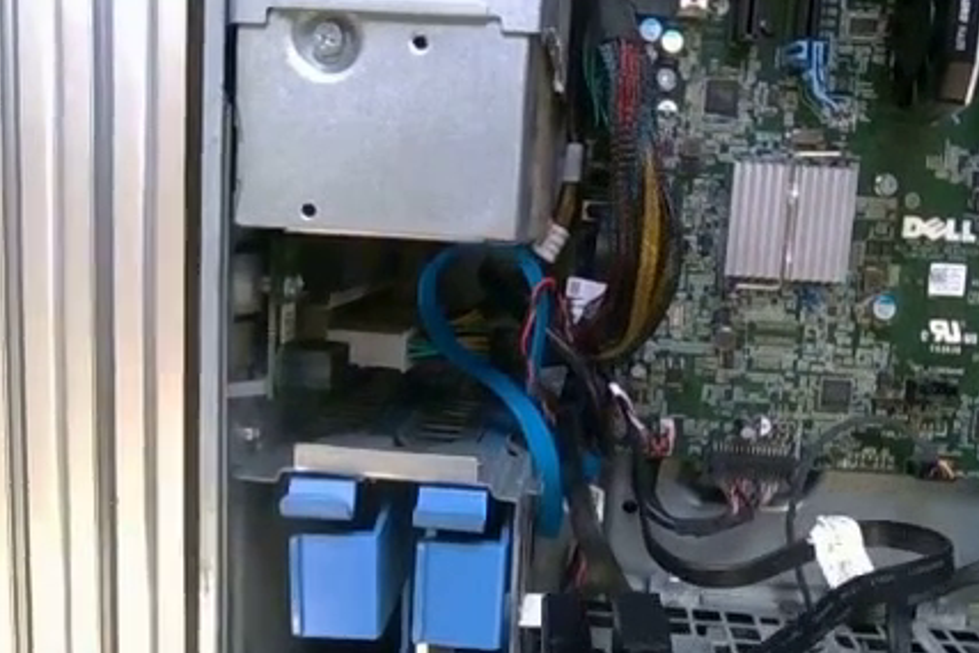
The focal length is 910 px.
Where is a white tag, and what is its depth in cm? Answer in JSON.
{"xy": [835, 537], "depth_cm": 24.1}
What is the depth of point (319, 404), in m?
0.24
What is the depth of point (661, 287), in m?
0.26
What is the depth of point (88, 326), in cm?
37.7
